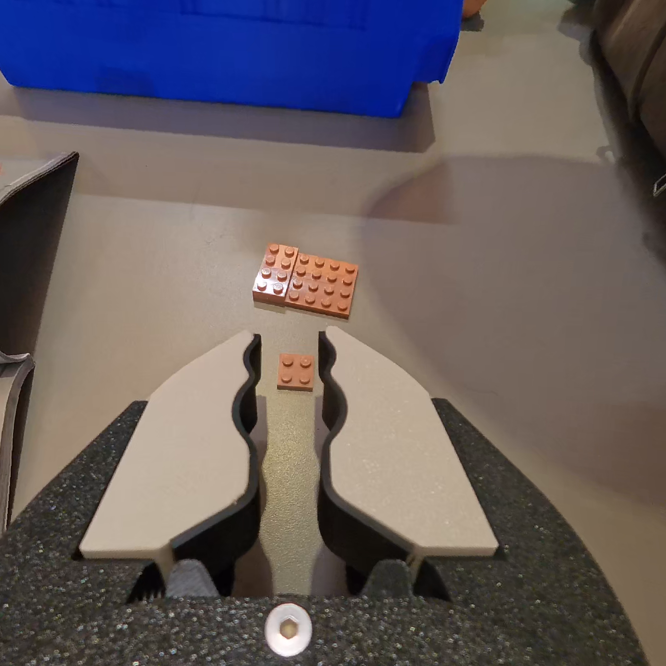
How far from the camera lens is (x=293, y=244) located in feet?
0.709

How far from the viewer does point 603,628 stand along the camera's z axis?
0.055 m

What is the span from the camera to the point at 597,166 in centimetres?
28.1

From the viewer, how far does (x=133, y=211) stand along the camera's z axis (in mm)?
214

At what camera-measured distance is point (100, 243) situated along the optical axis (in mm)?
200

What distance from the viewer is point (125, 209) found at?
215 mm

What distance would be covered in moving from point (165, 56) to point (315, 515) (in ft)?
0.903

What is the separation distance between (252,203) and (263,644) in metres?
0.219

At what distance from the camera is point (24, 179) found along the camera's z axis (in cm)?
17.3

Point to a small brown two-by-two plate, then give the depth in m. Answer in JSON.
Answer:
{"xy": [296, 371], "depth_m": 0.175}

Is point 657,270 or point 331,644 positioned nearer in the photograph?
point 331,644

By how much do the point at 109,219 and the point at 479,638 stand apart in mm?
238

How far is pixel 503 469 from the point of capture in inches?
3.08

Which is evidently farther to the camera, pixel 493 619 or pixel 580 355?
pixel 580 355

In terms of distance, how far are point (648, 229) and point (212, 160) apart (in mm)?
261

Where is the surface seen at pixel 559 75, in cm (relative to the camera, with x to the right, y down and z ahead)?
(16.8, -19.4, 33.6)

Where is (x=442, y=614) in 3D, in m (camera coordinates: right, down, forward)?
(0.014, 0.037, 0.050)
